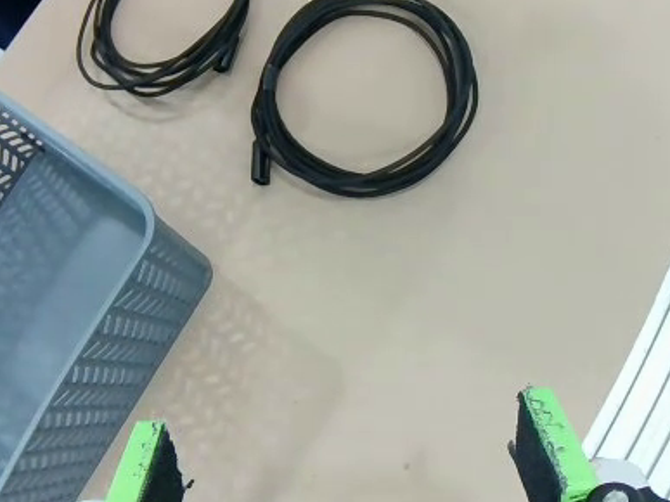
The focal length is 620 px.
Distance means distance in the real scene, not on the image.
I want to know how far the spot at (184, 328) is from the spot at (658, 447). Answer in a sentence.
The spot at (658, 447) lies at a distance from the spot at (184, 328) of about 0.439 m.

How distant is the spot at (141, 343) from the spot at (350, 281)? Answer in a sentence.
Between the spot at (350, 281) and the spot at (141, 343), the distance is 0.148 m.

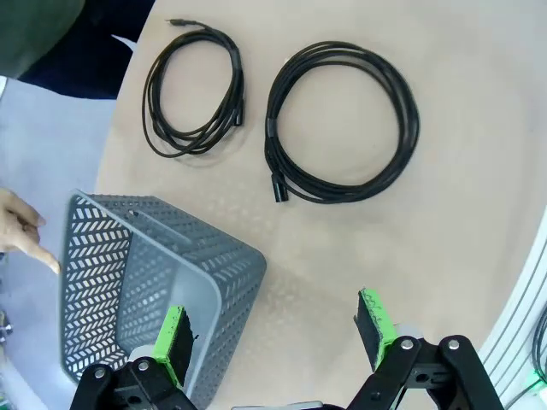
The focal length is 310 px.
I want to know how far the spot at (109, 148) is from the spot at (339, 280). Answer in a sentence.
The spot at (339, 280) lies at a distance from the spot at (109, 148) of about 0.382 m.

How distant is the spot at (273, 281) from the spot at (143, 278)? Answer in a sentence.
Between the spot at (143, 278) and the spot at (273, 281), the distance is 0.203 m.

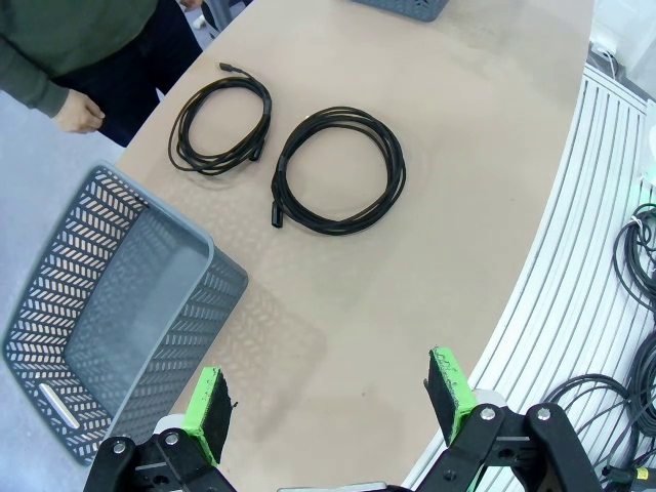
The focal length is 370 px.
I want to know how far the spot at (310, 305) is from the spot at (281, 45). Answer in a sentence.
The spot at (281, 45) lies at a distance from the spot at (310, 305) of about 0.415 m.

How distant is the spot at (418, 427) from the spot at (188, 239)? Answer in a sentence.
Between the spot at (188, 239) and the spot at (418, 427), the distance is 0.369 m.

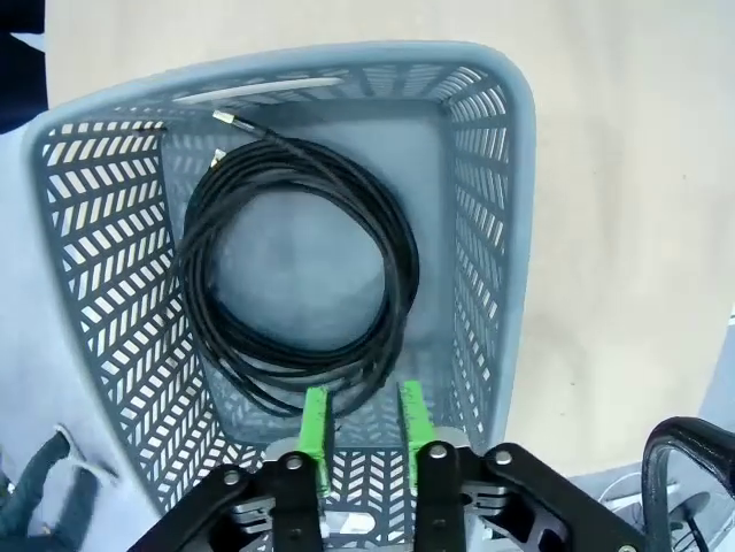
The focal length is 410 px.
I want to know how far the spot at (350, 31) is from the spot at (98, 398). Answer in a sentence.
The spot at (98, 398) lies at a distance from the spot at (350, 31) of about 0.264 m.

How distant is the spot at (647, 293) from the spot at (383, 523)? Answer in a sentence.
Between the spot at (383, 523) and the spot at (647, 293), the distance is 0.274 m.

